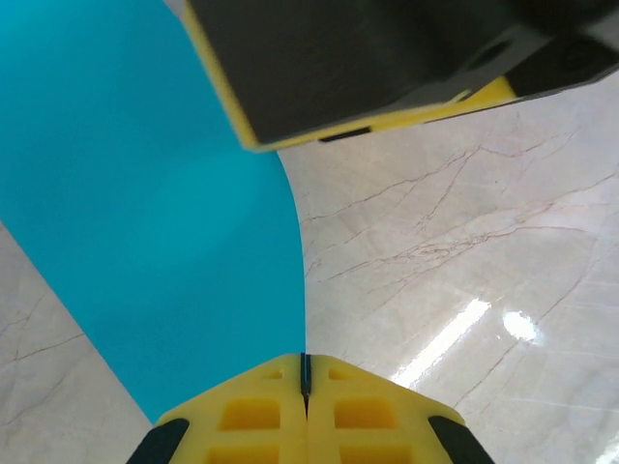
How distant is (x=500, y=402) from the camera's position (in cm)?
14.8

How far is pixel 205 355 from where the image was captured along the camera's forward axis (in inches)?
5.44

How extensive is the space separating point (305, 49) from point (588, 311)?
165mm

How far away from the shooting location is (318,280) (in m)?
0.146

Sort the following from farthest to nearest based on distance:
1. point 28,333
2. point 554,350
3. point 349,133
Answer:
point 554,350, point 28,333, point 349,133

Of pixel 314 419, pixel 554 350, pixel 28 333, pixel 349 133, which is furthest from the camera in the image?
pixel 554 350

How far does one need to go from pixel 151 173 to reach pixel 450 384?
14.0 cm

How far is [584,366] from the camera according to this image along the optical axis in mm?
153

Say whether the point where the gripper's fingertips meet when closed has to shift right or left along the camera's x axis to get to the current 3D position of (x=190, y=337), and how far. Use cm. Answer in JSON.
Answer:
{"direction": "left", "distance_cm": 4.2}

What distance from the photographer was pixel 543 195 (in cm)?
15.9

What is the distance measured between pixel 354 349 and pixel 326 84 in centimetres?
11.0

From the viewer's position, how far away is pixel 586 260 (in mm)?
158

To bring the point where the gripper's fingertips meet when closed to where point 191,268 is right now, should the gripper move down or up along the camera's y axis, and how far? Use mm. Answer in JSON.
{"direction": "up", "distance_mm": 22}

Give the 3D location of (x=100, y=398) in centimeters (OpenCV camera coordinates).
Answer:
(-7.2, 5.9, 13.3)

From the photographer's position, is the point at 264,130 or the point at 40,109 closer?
the point at 264,130

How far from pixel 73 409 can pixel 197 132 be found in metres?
0.108

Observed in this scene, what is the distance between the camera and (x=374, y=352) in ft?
0.476

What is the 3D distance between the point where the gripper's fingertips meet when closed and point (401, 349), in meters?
0.066

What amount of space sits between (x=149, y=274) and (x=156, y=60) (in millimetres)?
80

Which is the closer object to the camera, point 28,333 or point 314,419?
point 314,419

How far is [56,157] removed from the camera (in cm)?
13.7

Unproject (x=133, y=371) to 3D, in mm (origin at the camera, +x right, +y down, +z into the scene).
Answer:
(-61, 49, 135)

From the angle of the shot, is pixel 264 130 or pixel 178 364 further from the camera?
pixel 178 364

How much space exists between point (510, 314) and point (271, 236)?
101 mm

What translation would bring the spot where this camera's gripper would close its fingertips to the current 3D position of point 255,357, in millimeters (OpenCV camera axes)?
(-19, 11, 48)

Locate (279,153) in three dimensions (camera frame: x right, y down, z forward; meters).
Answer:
(-0.010, -0.031, 0.149)

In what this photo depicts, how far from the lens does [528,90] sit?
0.284ft
